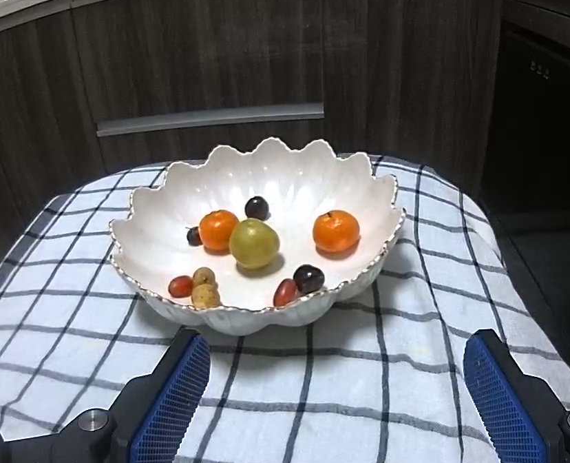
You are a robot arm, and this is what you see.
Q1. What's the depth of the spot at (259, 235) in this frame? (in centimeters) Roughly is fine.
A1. ~39 centimeters

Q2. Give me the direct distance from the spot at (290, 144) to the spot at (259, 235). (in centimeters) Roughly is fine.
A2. ~65 centimeters

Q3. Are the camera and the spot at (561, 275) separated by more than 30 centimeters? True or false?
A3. true

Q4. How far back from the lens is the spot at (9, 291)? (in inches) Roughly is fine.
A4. ~16 inches

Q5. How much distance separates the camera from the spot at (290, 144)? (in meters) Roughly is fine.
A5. ~1.00 meters

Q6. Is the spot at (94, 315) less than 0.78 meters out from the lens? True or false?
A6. true

